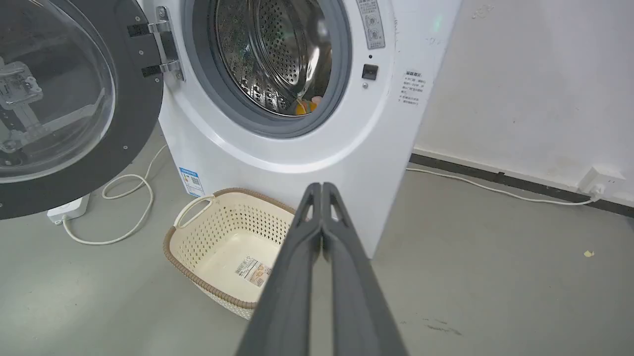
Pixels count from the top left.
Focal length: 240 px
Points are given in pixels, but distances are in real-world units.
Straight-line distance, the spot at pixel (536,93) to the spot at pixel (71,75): 112.2 cm.
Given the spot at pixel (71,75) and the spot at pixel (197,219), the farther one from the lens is the spot at pixel (197,219).
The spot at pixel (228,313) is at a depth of 54.0 cm.
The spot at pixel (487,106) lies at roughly 79.3 cm from the camera.
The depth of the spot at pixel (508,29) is 66.3 cm.
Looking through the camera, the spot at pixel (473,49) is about 72.2 cm away.
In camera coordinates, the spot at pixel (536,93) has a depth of 72.3 cm.
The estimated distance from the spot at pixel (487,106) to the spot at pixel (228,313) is 97.1 cm.
